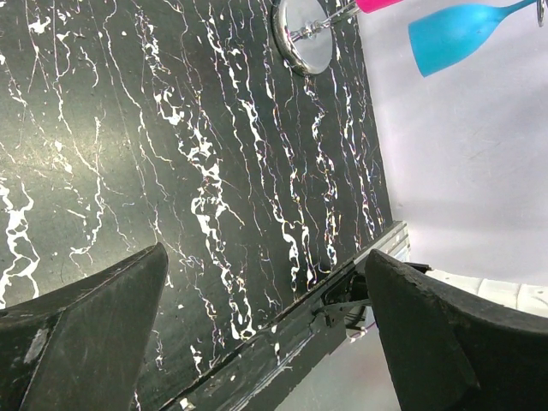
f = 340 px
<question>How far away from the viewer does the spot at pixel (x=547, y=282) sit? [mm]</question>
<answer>691</answer>
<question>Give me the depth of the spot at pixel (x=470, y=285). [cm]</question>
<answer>50.2</answer>
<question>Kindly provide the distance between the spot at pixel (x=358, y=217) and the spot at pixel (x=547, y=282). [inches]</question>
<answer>16.4</answer>
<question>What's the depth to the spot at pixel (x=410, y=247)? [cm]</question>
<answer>87.1</answer>
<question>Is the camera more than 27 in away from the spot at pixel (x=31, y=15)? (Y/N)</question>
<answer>N</answer>
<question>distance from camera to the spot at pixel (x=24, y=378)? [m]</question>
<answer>0.064</answer>
